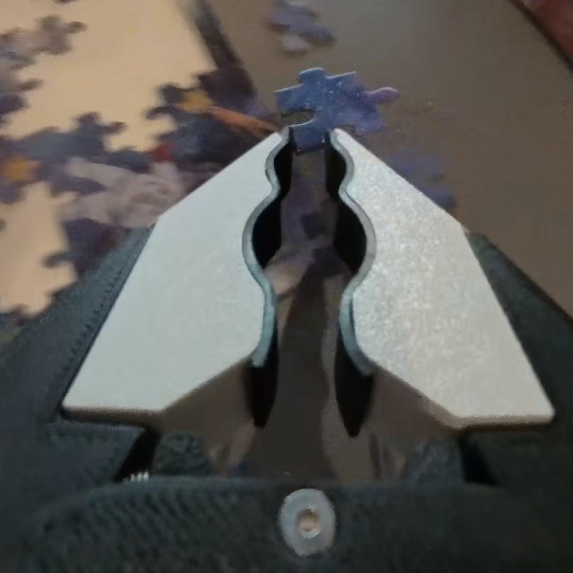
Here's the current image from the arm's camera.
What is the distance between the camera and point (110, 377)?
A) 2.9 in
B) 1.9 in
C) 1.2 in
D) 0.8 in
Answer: A
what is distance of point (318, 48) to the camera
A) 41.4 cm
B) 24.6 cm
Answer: B
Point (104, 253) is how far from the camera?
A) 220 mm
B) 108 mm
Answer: A
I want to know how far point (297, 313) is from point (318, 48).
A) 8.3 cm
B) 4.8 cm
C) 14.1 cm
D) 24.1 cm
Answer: C
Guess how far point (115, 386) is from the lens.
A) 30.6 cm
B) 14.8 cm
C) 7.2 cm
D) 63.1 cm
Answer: C
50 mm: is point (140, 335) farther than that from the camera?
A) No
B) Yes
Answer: B
